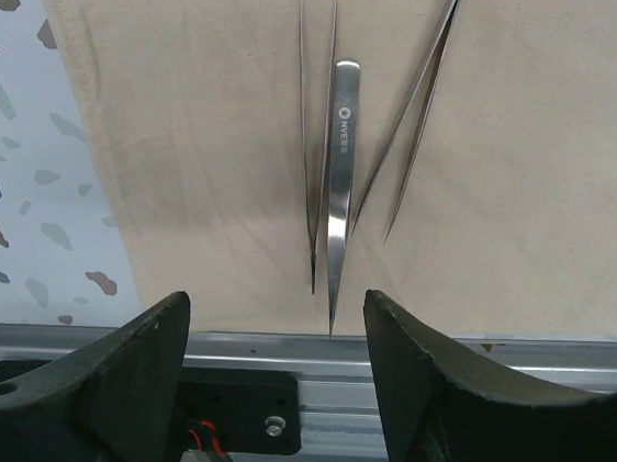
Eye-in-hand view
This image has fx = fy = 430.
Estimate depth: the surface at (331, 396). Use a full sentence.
From the lens, the surface at (331, 396) is about 10.5 inches away.

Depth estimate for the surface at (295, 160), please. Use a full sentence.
The surface at (295, 160) is at a depth of 7.4 inches.

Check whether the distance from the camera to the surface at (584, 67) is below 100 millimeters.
No.

